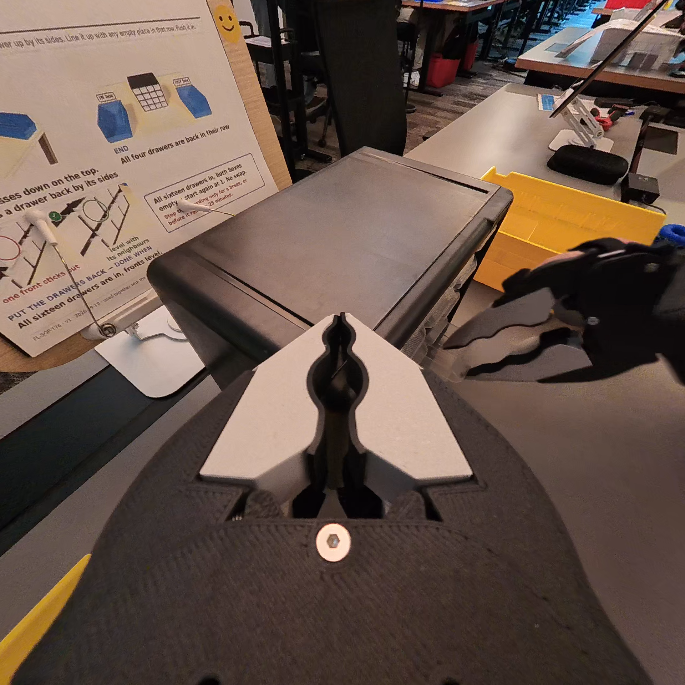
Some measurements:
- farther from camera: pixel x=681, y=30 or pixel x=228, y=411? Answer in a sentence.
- In terms of distance to the camera, between pixel x=681, y=30 and pixel x=228, y=411 the larger belongs to pixel x=681, y=30.
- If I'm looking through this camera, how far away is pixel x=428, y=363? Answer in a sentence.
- The z-distance from the camera to pixel x=428, y=363 is 327 millimeters.
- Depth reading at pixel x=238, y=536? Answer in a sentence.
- The z-distance from the camera to pixel x=238, y=536 is 51 millimeters.
